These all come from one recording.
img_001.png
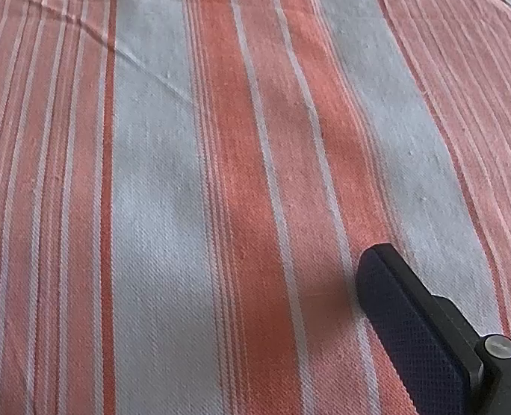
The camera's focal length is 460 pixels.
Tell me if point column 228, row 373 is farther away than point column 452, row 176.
No.
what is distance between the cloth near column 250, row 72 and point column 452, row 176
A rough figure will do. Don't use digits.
Seventy millimetres.
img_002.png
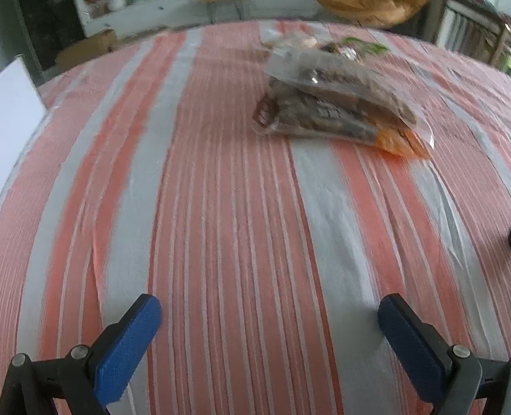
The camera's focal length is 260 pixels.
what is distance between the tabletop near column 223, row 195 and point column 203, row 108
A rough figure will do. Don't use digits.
Ninety-three millimetres.
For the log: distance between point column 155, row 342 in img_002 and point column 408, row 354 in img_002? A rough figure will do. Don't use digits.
One hundred seven millimetres.
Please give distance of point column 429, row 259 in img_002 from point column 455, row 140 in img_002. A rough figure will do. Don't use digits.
One hundred thirty-one millimetres.
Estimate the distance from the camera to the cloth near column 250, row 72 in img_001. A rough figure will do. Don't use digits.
One hundred thirty-eight millimetres.
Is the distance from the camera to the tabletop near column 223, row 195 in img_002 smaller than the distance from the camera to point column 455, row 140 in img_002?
Yes.
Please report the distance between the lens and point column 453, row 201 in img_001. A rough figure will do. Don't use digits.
One hundred twenty-seven millimetres.
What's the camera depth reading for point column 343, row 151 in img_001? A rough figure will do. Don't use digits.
One hundred twenty-nine millimetres.
